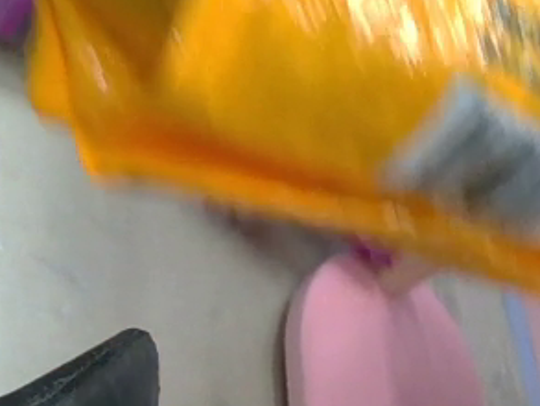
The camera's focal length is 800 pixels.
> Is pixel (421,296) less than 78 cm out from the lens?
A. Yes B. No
A
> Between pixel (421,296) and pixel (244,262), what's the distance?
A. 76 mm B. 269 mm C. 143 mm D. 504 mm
C
